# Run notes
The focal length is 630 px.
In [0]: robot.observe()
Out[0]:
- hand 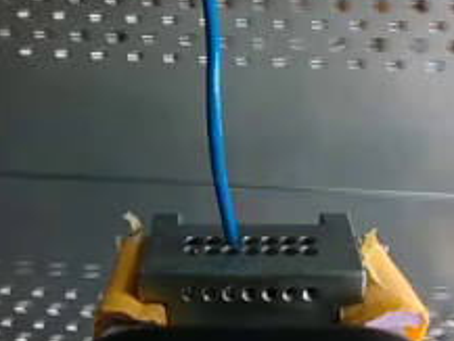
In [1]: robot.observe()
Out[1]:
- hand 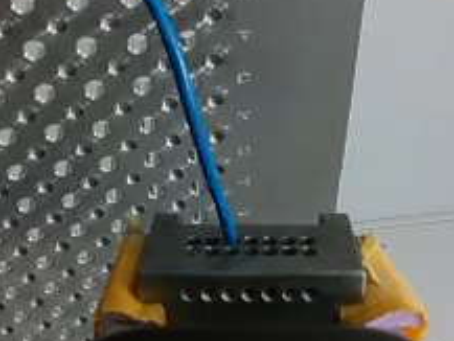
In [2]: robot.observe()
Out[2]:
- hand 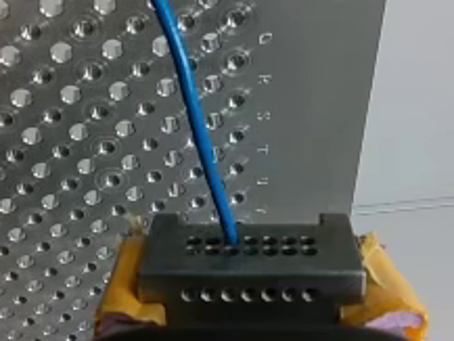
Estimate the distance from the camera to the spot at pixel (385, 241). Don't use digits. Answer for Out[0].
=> Three hundred forty-eight millimetres.
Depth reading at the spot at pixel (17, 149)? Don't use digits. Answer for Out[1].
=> Two hundred seventy-five millimetres.
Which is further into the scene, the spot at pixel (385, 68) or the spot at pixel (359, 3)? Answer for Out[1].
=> The spot at pixel (385, 68).
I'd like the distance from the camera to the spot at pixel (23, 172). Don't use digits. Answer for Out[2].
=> Two hundred eighty-nine millimetres.
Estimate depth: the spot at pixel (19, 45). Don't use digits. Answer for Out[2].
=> Two hundred forty-eight millimetres.
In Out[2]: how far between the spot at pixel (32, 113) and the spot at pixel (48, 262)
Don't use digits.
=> Ninety-five millimetres.
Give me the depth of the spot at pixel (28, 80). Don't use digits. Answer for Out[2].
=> Two hundred fifty-nine millimetres.
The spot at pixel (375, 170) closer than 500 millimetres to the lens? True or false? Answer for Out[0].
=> True.
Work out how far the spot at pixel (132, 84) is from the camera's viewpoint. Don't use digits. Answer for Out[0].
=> Three hundred forty-eight millimetres.
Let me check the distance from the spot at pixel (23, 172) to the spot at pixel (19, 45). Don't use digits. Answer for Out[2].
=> Sixty-six millimetres.
